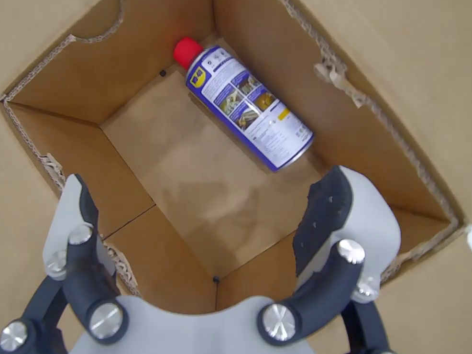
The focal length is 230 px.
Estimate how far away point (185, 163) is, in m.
0.326
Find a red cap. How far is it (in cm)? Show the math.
Location: (188, 53)
Edges: (178, 61), (194, 40)
Apparent size = sqrt((194 - 178)^2 + (61 - 40)^2) = 26 px
Physical size ≈ 3.3 cm
Depth = focal length * physical size / apparent size = 230 * 3.3 / 26 = 29.2 cm
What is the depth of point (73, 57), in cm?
20.1
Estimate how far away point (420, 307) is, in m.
0.151
